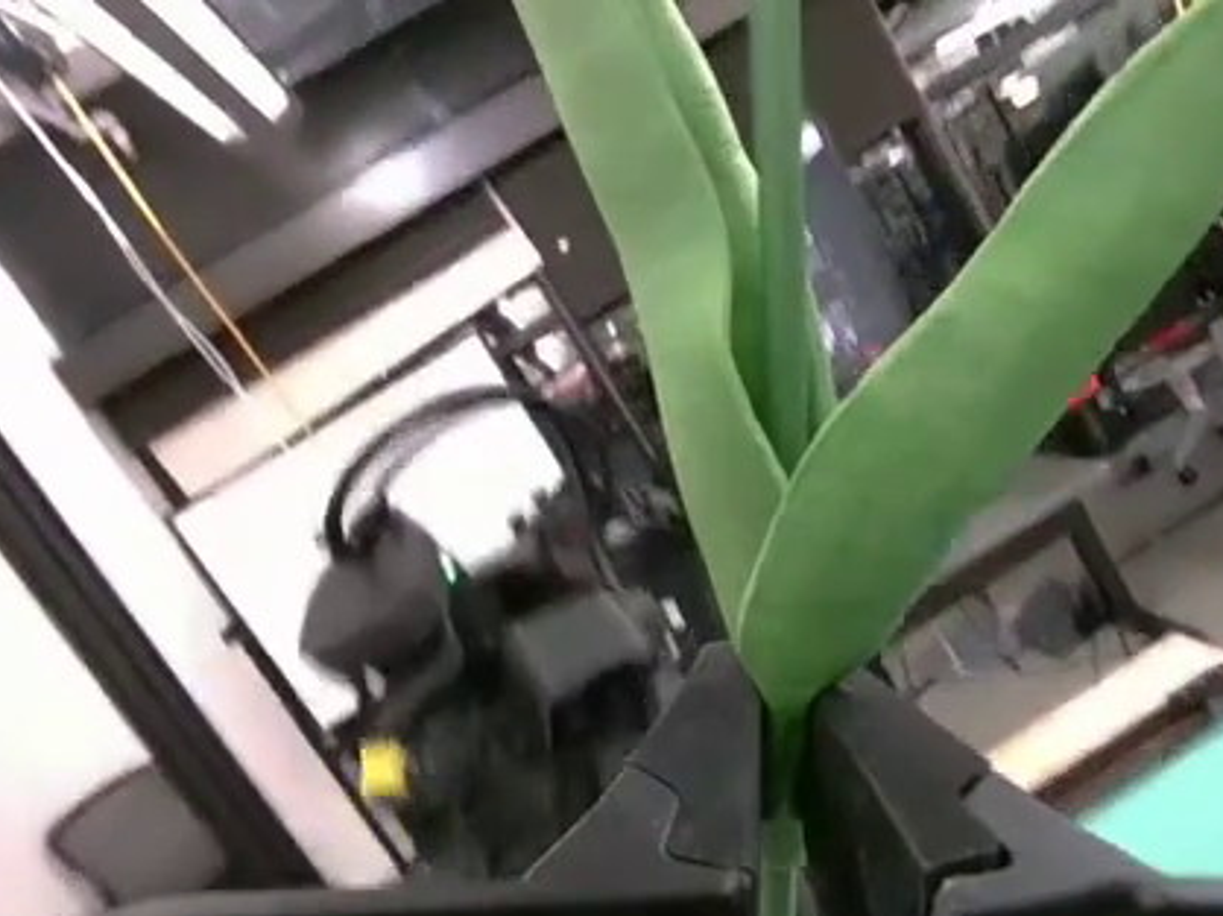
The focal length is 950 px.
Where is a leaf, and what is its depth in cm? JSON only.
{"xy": [943, 419], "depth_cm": 8.7}
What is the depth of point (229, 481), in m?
3.35
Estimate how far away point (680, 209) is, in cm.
10.4
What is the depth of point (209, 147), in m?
3.31
